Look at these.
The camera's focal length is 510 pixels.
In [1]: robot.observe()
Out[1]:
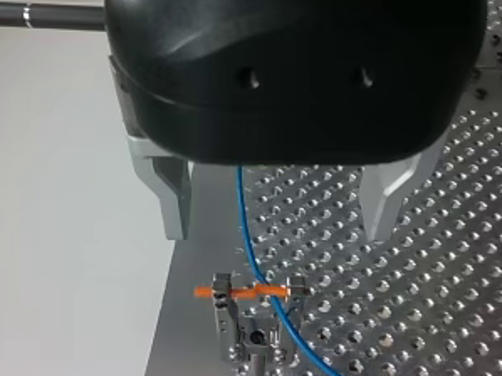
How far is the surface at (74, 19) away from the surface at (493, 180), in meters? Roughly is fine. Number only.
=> 0.51
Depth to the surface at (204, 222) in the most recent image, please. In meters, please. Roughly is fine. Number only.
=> 0.39
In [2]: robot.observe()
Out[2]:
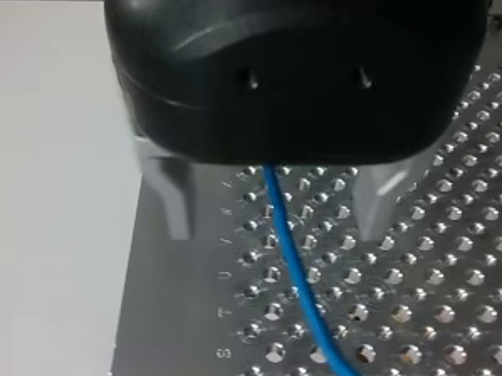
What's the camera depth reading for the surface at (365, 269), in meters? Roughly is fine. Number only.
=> 0.26
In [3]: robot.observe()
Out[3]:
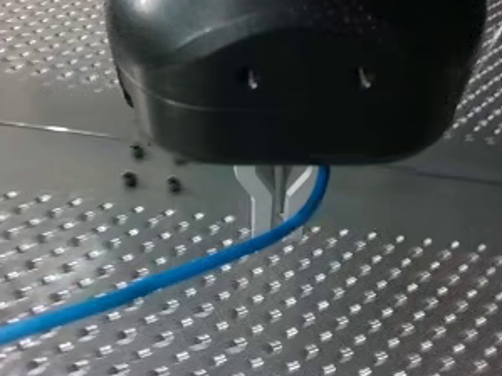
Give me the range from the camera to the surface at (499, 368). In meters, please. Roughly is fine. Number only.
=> 0.29
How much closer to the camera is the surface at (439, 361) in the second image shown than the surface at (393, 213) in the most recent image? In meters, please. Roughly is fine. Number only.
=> 0.14
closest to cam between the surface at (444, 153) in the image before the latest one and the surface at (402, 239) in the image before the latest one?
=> surface at (402, 239) in the image before the latest one
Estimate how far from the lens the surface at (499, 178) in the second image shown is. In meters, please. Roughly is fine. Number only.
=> 0.30
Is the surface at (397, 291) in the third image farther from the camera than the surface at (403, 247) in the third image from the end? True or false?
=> False.
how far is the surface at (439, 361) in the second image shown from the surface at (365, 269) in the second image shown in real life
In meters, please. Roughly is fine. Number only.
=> 0.05
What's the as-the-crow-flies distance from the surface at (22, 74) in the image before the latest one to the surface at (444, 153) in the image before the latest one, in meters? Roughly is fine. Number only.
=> 0.32
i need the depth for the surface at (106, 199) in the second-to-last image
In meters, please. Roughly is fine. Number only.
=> 0.32
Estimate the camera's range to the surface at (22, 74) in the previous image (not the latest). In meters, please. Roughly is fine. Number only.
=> 0.41
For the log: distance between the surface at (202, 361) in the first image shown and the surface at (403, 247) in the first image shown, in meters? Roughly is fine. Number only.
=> 0.17
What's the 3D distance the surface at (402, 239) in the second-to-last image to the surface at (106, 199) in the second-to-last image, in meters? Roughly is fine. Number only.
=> 0.18
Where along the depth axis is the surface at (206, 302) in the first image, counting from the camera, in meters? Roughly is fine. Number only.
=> 0.35
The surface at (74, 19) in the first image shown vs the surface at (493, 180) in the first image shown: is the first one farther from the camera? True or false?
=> True.
